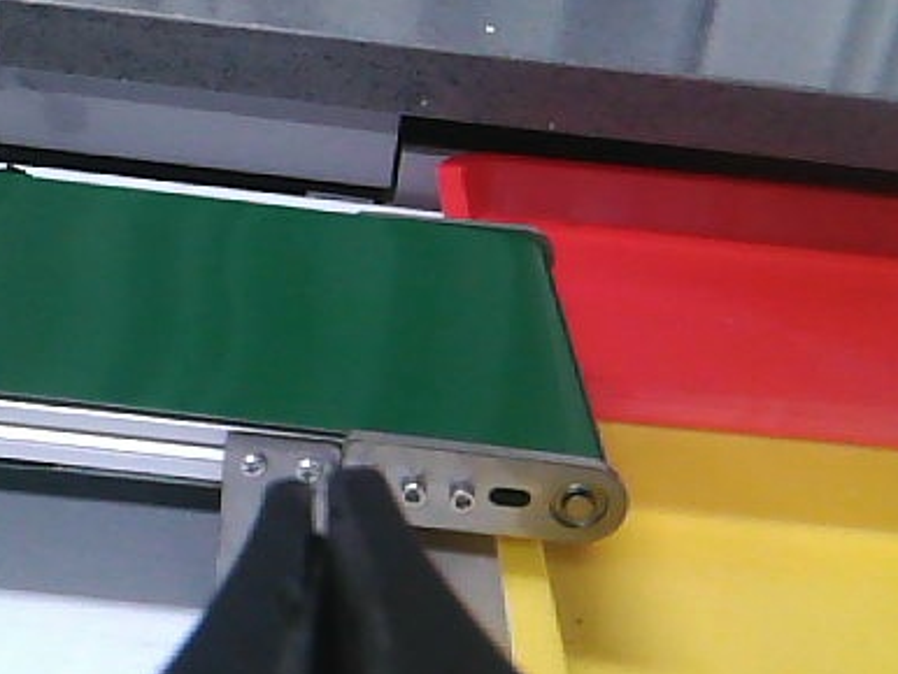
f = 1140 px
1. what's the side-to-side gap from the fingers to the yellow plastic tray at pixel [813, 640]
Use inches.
6.0 right
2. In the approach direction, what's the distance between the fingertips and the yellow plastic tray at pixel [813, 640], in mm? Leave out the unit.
200
